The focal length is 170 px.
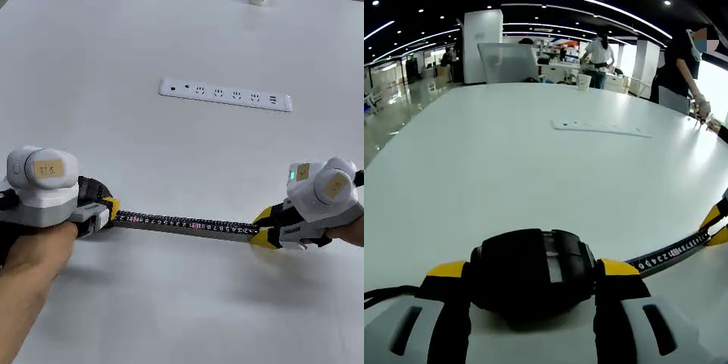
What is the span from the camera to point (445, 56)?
3625mm

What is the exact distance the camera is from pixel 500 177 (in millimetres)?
251

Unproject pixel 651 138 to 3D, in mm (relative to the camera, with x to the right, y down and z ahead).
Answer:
(314, -127, 427)

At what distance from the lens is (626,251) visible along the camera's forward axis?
175mm

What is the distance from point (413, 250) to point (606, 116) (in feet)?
1.900

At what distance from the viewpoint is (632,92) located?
4.788 metres

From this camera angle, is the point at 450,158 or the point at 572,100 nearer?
the point at 450,158

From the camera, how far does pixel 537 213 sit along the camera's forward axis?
20.7 centimetres

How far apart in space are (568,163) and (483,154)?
151 mm

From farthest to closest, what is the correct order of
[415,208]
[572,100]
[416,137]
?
[572,100] → [416,137] → [415,208]

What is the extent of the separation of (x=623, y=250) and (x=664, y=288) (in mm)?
77

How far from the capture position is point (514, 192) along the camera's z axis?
0.231 metres

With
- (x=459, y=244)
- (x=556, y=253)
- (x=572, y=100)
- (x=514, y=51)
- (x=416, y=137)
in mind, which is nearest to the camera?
(x=556, y=253)

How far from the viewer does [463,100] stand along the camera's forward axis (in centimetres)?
55.6

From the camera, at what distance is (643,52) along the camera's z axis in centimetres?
389.7

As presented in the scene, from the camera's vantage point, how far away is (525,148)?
314mm

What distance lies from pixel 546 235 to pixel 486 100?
60.0cm

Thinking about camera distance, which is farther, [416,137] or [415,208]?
[416,137]

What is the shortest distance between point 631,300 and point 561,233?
5.4 cm

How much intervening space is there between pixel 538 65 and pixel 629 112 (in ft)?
8.289

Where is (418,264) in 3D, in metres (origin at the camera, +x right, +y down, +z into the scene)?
(-0.139, 0.092, 0.135)

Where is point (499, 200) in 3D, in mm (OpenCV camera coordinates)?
(-60, 24, 217)

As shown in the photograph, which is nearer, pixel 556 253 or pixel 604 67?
pixel 556 253
